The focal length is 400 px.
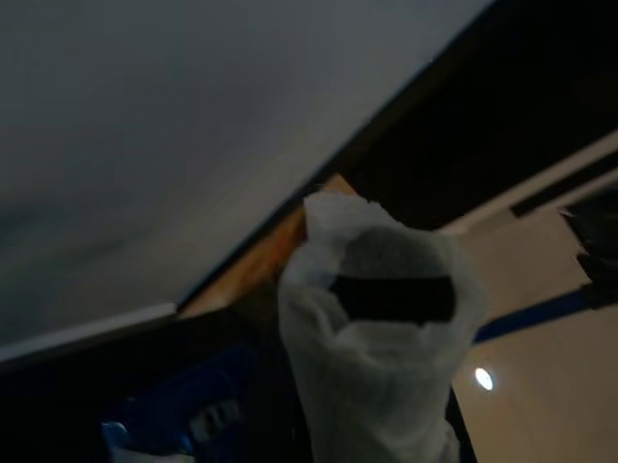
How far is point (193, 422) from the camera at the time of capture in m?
0.639

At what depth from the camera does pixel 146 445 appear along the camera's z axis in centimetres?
57.8

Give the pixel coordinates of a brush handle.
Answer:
(537, 316)

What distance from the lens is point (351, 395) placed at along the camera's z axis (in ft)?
0.284

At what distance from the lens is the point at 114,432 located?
21.96 inches

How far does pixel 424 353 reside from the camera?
8.2 cm

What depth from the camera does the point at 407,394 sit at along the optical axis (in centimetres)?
8.4
